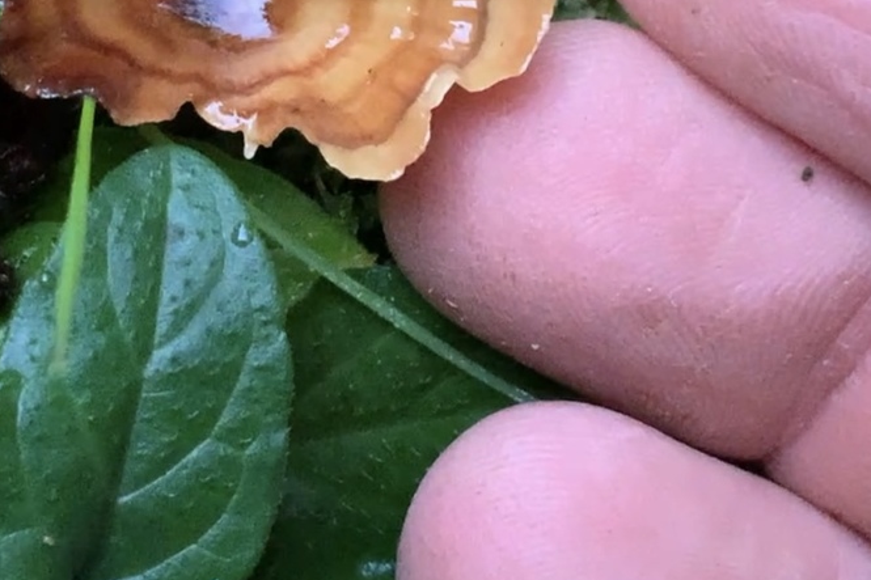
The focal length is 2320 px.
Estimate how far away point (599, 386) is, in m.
0.14
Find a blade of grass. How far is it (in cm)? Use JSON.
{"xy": [72, 236], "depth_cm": 12.7}
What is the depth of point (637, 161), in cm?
13.6
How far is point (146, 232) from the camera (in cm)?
13.2
